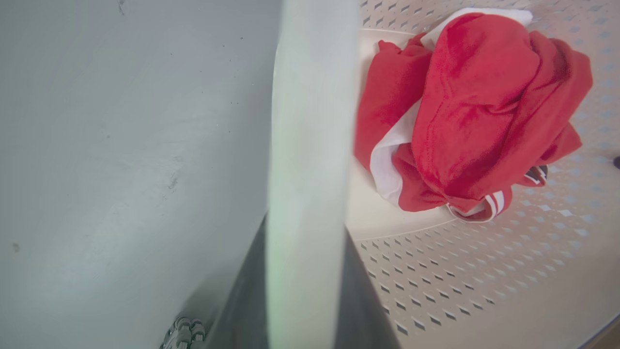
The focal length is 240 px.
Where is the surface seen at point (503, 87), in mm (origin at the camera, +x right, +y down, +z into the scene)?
(138, -56, 164)

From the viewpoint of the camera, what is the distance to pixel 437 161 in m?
0.183

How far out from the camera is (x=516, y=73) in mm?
159

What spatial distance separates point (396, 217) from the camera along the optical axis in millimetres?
242

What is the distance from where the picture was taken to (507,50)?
154 mm

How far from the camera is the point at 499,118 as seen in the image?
6.90 inches

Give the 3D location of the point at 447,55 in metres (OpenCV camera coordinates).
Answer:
(0.098, -0.080, 0.166)

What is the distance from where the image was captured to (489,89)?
165 millimetres

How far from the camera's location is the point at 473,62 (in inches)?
6.22

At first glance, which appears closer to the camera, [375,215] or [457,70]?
[457,70]

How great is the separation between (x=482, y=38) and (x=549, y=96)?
0.203 feet

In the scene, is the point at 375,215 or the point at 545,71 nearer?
the point at 545,71

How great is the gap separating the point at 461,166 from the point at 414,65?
0.088 metres

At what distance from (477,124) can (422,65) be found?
62 mm

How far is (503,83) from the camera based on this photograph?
0.163 metres

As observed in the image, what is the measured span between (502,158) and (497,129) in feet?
0.079

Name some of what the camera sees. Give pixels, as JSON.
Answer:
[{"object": "handle", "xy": [310, 120]}]
